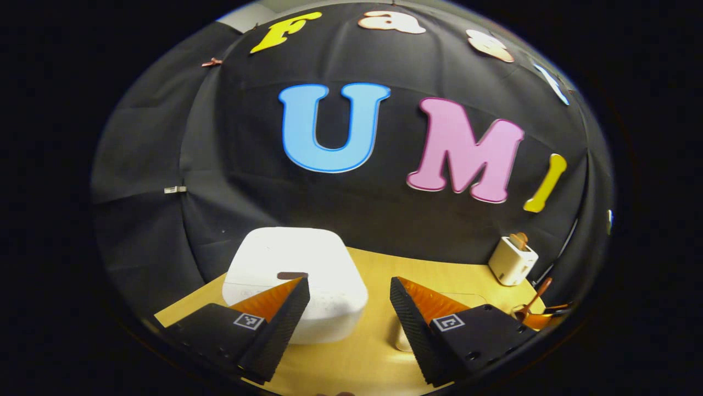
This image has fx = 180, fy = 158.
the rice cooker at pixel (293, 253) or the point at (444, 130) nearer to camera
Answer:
The rice cooker at pixel (293, 253).
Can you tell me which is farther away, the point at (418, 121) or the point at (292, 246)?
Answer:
The point at (418, 121).
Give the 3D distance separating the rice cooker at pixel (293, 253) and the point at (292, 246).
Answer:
About 1.0 in.
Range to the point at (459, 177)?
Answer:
About 17.3 in.
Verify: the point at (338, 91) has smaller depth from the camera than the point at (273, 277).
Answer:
No.
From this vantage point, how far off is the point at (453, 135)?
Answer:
About 15.2 in.
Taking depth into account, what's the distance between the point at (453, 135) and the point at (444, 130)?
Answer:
About 1.2 in.
